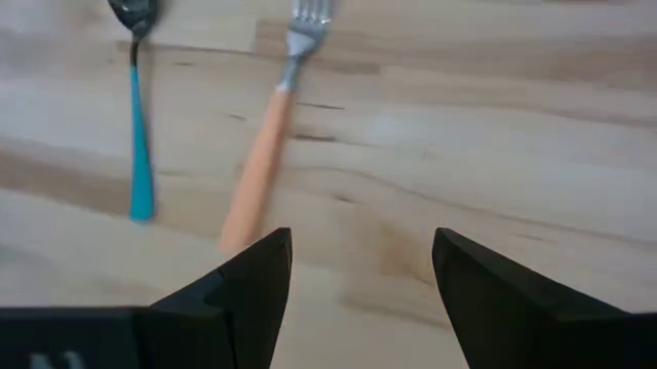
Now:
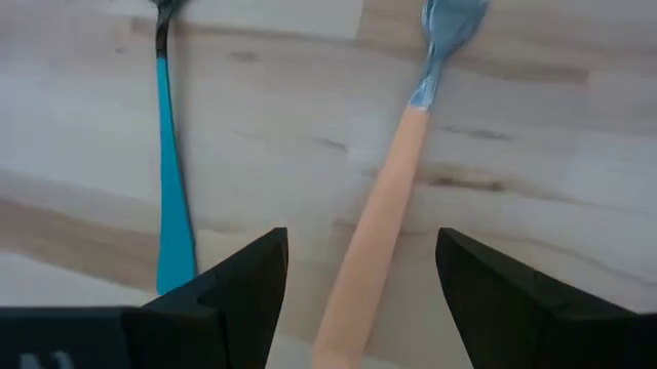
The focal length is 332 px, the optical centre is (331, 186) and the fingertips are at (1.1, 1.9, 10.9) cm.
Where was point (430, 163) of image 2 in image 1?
[294, 125]
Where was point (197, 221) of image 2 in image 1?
[154, 170]
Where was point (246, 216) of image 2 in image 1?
[184, 165]
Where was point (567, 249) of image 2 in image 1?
[371, 175]
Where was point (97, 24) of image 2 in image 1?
[95, 45]
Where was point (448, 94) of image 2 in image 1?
[302, 83]
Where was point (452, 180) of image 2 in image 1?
[307, 136]
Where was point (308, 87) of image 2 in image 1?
[223, 82]
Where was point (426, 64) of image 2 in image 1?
[287, 65]
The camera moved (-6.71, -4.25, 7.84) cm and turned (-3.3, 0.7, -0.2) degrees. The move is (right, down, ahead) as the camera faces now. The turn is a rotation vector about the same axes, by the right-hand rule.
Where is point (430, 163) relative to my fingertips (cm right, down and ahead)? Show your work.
Match in image 1: (294, 125)
Lens distortion: small
Without the rotation = (294, 125) rotated by (3.3, -0.7, 0.2) degrees = (290, 105)
Shift in x = 290 - 430 = -140 px
Pixels from centre = 290 - 331 = -41 px
Depth = (focal length * move right - pixels from centre * move ahead) / shift = (332 * (-6.71) - (-41) * 7.84) / (-140) = (-2227.72 - (-321.44)) / (-140) = -1906.28 / (-140) = 13.6 cm
Right of the camera = (x - centre x) * depth / focal length = (430 - 331) * 13.6 / 332 = 4.1 cm
Down from the camera = (y - centre y) * depth / focal length = (163 - 186) * 13.6 / 332 = -0.9 cm
Offset = (right, down, depth) - fingertips = (4.1, -0.9, 13.6) - (1.1, 1.9, 10.9) = (3.0, -2.8, 2.7) cm
Between the fingers? no
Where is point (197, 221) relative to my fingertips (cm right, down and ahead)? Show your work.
Match in image 1: (154, 170)
Lens distortion: small
Without the rotation = (154, 170) rotated by (3.3, -0.7, 0.2) degrees = (148, 150)
Shift in y = 150 - 221 = -71 px
Pixels from centre = 150 - 186 = -36 px
Depth = (focal length * move down - pixels from centre * move ahead) / shift = (332 * (-4.25) - (-36) * 7.84) / (-71) = (-1411 - (-282.24)) / (-71) = -1128.76 / (-71) = 15.9 cm
Right of the camera = (x - centre x) * depth / focal length = (197 - 331) * 15.9 / 332 = -6.4 cm
Down from the camera = (y - centre y) * depth / focal length = (221 - 186) * 15.9 / 332 = 1.7 cm
Offset = (right, down, depth) - fingertips = (-6.4, 1.7, 15.9) - (1.1, 1.9, 10.9) = (-7.5, -0.2, 5.0) cm
Between the fingers? no
